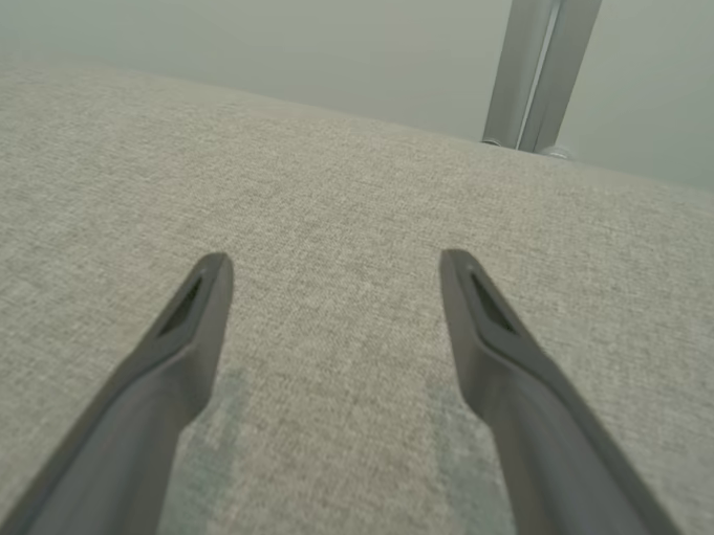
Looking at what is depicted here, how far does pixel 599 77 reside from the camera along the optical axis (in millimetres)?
488

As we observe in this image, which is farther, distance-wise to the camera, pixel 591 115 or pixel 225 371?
pixel 591 115

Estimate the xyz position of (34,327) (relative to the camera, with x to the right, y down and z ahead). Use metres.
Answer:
(-0.084, 0.016, 0.130)

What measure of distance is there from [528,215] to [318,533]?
0.139 metres

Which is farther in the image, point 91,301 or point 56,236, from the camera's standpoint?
point 56,236

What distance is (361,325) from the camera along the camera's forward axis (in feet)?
0.465

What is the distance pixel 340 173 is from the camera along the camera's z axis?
20.9 centimetres

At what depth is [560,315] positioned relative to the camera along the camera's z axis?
0.153 meters

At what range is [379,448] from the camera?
115 millimetres

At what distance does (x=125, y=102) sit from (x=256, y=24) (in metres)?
0.366

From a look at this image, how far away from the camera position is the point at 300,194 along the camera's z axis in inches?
7.56

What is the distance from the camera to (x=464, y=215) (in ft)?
0.629

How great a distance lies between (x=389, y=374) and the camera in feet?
0.426

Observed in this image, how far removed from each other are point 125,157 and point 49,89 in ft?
0.357

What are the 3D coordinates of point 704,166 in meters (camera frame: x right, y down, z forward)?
(0.323, -0.094, 0.497)

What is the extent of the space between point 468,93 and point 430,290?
0.433 meters

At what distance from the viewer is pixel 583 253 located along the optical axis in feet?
0.592

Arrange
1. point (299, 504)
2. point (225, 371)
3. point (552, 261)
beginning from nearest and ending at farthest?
1. point (299, 504)
2. point (225, 371)
3. point (552, 261)

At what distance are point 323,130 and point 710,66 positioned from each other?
0.390 m

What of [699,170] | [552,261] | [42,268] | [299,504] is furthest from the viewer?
[699,170]

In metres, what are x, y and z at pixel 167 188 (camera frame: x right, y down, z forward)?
(-0.070, -0.029, 0.186)

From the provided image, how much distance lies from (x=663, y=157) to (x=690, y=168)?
0.025 m

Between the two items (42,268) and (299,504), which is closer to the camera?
(299,504)
